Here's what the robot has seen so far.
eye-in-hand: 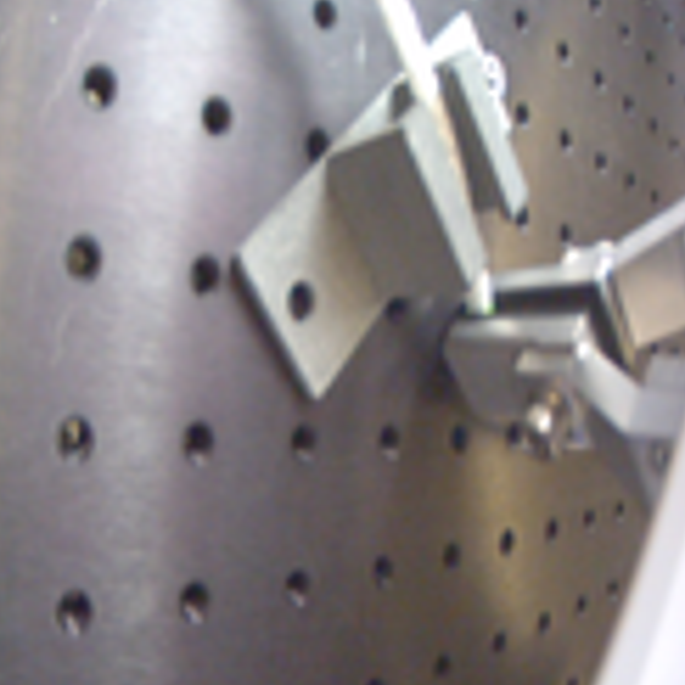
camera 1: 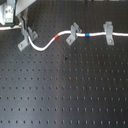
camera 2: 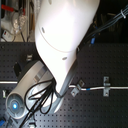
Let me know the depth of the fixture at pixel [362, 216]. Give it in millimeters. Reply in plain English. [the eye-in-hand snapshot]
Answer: The depth of the fixture at pixel [362, 216] is 127 mm.
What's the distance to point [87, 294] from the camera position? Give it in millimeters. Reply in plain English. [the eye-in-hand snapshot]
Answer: In camera coordinates, point [87, 294] has a depth of 101 mm.
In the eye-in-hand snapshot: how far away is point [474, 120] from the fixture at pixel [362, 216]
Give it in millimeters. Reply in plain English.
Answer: A straight line from the fixture at pixel [362, 216] to point [474, 120] would be 29 mm long.
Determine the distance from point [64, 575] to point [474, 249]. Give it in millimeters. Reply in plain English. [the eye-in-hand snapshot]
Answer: The Euclidean distance from point [64, 575] to point [474, 249] measures 93 mm.
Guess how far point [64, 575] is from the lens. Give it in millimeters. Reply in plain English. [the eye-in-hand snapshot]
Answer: Looking through the camera, point [64, 575] is about 98 mm away.
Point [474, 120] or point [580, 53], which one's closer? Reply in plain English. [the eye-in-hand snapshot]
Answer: Of point [580, 53] and point [474, 120], the shallower in depth is point [474, 120].
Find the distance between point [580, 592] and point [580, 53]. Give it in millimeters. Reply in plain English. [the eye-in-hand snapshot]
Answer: The actual distance between point [580, 592] and point [580, 53] is close to 151 mm.
